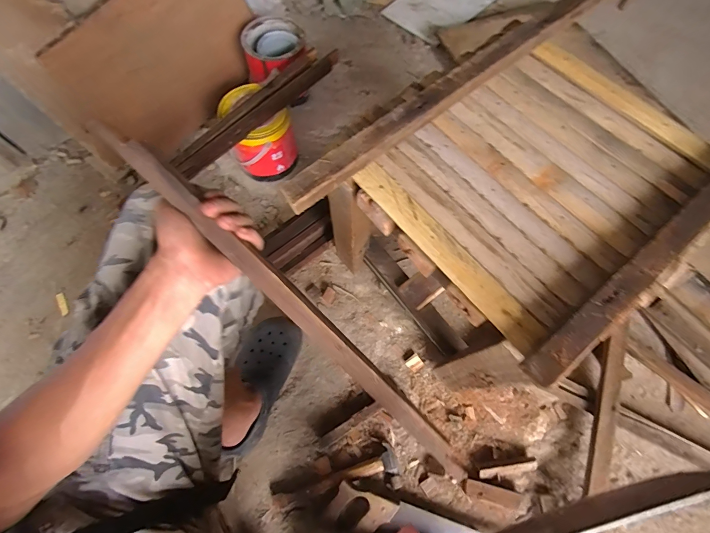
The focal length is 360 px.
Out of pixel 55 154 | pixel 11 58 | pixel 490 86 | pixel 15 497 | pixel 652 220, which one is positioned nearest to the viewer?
pixel 15 497

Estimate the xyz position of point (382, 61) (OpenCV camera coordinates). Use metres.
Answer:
(0.081, -0.597, 1.053)

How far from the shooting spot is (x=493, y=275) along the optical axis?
1.308 ft

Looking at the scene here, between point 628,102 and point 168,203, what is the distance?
58.8cm

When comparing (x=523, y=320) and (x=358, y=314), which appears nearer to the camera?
(x=523, y=320)

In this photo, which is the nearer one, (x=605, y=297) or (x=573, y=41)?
(x=605, y=297)

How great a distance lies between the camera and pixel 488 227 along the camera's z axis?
42.2 centimetres

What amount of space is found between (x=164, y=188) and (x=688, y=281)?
93.8 cm

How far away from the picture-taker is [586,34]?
1.090 meters

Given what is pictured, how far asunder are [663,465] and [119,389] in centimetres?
89.7

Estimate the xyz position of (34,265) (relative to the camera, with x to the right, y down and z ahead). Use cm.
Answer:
(-75.6, -0.3, 85.4)

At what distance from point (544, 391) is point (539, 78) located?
57.8 cm

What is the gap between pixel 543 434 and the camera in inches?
27.97

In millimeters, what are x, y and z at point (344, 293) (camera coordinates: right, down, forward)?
(-23, 62, 830)

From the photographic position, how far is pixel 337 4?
1118 mm

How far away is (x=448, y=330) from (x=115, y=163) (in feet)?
2.890

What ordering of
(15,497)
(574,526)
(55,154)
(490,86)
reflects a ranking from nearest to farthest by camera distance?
(574,526)
(15,497)
(490,86)
(55,154)

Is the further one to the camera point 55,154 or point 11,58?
point 55,154

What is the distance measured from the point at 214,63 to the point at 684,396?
4.262ft

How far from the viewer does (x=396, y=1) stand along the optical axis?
115.6 centimetres

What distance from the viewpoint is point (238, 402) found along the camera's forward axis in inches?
25.39

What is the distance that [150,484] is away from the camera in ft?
1.301

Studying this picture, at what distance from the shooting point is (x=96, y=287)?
0.385m
